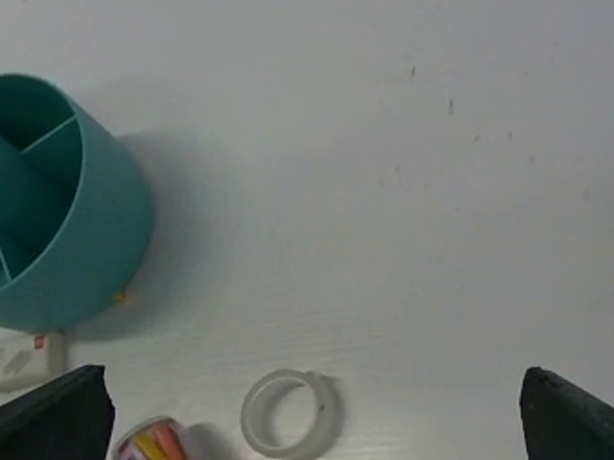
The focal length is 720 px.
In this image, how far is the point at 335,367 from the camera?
417mm

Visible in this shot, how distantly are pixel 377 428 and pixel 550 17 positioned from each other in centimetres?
27.7

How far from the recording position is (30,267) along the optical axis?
40.1cm

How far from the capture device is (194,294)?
46.5cm

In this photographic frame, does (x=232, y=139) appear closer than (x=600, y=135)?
No

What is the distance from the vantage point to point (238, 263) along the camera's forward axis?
0.463 m

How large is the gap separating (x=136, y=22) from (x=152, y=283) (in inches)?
8.51

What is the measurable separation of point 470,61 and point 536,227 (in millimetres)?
122

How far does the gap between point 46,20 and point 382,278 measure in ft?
1.201

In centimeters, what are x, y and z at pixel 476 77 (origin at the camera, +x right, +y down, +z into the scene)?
(10.7, -9.5, 45.7)

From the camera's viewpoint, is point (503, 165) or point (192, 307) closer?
point (503, 165)

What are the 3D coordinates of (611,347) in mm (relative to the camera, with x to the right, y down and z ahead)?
(163, 63, 371)

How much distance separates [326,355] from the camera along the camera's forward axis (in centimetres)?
42.1

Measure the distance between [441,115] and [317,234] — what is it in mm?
108

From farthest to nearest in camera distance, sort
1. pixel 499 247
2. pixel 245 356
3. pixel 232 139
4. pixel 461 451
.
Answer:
pixel 232 139 > pixel 245 356 > pixel 499 247 > pixel 461 451

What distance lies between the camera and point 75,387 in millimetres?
131

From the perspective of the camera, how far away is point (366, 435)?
1.298 ft

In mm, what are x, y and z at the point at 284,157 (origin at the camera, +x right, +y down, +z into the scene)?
(-15, -47, 481)

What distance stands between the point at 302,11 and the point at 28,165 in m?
0.216

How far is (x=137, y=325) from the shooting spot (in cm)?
47.0

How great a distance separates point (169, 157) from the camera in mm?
512

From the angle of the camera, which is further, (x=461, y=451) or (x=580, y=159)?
(x=580, y=159)

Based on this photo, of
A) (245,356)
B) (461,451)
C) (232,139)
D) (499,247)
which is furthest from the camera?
(232,139)
